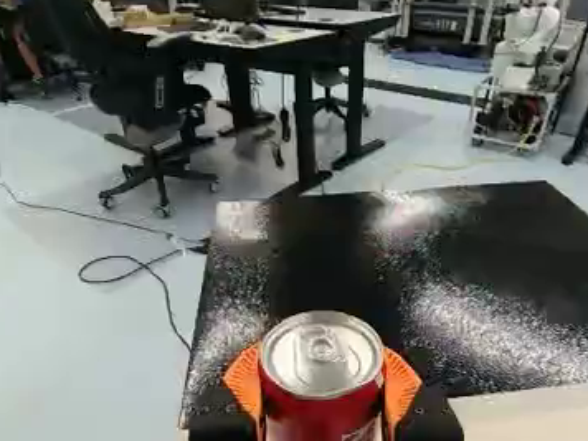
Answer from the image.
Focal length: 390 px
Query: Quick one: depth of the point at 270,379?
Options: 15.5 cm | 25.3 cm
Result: 15.5 cm
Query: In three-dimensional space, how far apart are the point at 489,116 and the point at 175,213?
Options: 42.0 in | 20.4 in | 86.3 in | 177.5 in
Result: 86.3 in
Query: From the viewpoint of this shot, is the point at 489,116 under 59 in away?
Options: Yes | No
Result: No
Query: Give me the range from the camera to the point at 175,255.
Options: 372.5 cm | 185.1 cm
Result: 185.1 cm
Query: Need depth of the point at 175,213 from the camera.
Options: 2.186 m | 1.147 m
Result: 2.186 m
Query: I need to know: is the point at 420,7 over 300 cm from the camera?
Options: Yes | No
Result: Yes
